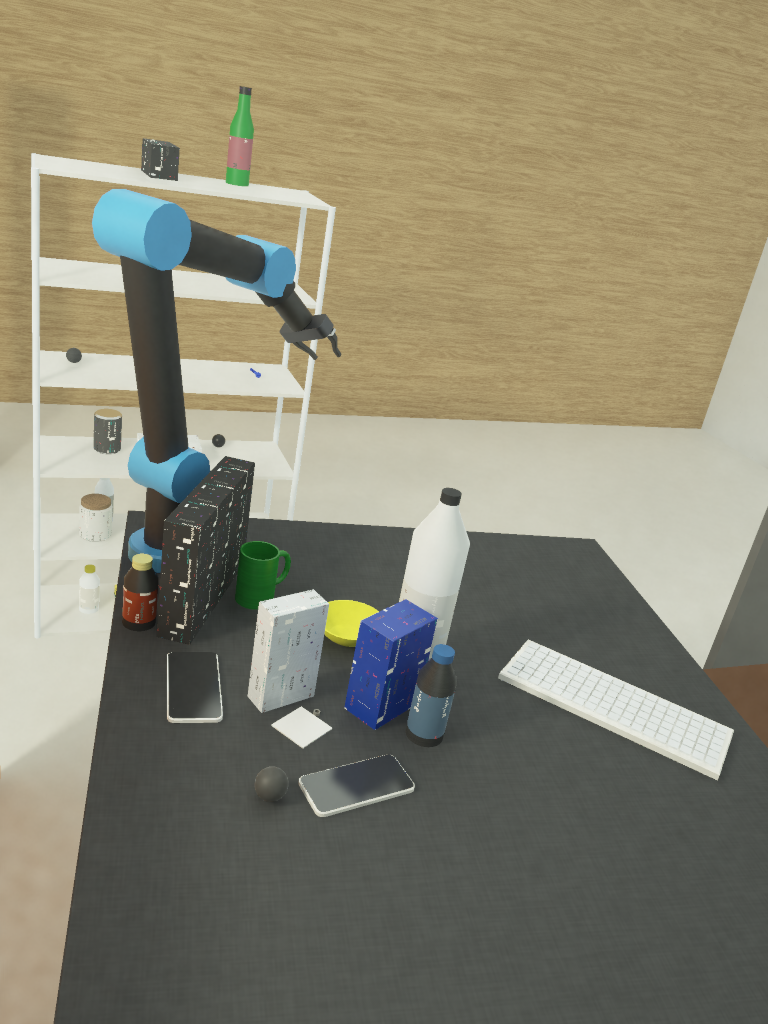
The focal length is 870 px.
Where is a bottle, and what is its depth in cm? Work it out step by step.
Location: (437, 563)
Edges: (406, 566), (461, 579)
Apparent span = √((461 - 406)² + (579 - 566)²) = 57 px
Actual span ≈ 8.5 cm
Depth = focal length × actual span / apparent span = 870 × 8.5 / 57 = 129.7 cm
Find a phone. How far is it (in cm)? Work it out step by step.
Location: (193, 688)
Edges: (167, 687), (220, 687)
Apparent span = 220 - 167 = 53 px
Actual span ≈ 7.5 cm
Depth = focal length × actual span / apparent span = 870 × 7.5 / 53 = 123.1 cm
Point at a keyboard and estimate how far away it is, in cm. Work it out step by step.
Location: (620, 708)
Edges: (514, 657), (725, 755)
Apparent span = √((725 - 514)² + (755 - 657)²) = 233 px
Actual span ≈ 35.2 cm
Depth = focal length × actual span / apparent span = 870 × 35.2 / 233 = 131.4 cm
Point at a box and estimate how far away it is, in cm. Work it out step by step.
Location: (389, 662)
Edges: (374, 728), (403, 600)
Apparent span = √((403 - 374)² + (728 - 600)²) = 131 px
Actual span ≈ 18.8 cm
Depth = focal length × actual span / apparent span = 870 × 18.8 / 131 = 124.9 cm
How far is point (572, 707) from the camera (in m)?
1.372
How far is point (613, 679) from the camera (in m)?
1.457
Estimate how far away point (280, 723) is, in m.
1.237
